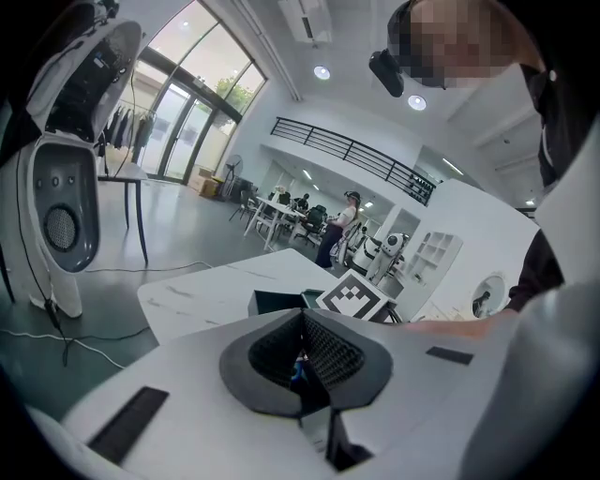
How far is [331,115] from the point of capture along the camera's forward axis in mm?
3963

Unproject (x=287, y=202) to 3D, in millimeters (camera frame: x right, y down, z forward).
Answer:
(-401, -1046, 4007)

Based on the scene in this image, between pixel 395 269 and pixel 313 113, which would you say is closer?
pixel 395 269

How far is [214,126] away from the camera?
3.042 metres

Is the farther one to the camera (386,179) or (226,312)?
(386,179)

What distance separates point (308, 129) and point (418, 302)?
5.691 meters

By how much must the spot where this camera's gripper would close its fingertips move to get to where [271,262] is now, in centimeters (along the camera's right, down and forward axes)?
(-12.8, 4.8, 44.6)

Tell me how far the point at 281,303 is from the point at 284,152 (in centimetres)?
522.2

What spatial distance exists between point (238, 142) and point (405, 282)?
575.2 centimetres

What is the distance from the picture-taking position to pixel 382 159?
3737 mm

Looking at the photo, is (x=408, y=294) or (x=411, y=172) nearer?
(x=408, y=294)

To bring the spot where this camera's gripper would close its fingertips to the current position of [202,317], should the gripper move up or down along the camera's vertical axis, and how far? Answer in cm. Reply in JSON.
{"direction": "down", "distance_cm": 10.3}

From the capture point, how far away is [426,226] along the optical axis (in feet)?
10.099

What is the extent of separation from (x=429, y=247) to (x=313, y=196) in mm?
5904

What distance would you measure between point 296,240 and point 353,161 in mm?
3098

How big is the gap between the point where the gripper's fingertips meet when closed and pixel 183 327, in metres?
0.250

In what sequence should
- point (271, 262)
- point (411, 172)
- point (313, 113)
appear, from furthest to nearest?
point (313, 113), point (411, 172), point (271, 262)

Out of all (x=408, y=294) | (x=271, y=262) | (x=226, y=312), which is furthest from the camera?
(x=408, y=294)

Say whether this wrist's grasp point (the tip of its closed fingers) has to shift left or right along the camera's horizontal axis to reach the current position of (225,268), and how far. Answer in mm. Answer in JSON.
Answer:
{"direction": "left", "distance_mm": 234}

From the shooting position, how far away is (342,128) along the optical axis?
3.930m

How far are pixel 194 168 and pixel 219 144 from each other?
111.5 cm

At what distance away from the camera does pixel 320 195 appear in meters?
7.272

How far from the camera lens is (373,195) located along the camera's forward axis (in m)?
4.094

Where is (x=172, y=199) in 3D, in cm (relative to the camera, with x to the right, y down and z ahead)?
(-261.4, -79.1, 223.7)

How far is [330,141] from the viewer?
411.4 centimetres

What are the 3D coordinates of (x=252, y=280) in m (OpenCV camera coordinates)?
(-0.147, 0.130, 0.404)

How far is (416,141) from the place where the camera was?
10.855 ft
